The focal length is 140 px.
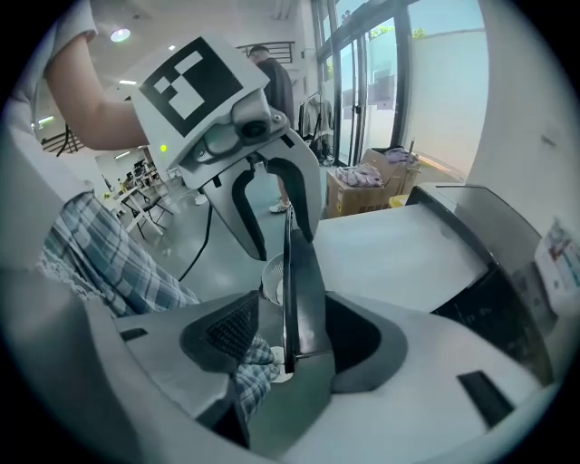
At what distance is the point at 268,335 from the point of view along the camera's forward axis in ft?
2.429

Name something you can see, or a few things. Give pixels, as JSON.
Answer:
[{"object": "panel", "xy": [303, 280]}]

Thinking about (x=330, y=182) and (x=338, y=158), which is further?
(x=338, y=158)

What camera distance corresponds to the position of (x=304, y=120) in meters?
2.553

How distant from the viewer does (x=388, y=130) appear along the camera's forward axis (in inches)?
50.78

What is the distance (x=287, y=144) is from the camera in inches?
4.70

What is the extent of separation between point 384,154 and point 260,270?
149.9 cm

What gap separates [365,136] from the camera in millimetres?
1783

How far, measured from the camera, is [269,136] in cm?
10.7

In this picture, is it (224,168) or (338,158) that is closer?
(224,168)

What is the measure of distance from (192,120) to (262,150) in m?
0.065

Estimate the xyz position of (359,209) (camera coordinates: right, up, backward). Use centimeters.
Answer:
(58.8, 16.9, -114.6)

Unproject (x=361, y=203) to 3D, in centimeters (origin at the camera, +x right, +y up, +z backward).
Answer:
(58.2, 21.7, -109.7)

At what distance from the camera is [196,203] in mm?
2061

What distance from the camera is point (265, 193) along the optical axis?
2023 millimetres

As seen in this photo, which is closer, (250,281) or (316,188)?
(316,188)

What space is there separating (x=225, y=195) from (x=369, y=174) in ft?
4.191

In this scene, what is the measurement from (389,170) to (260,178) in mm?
2065
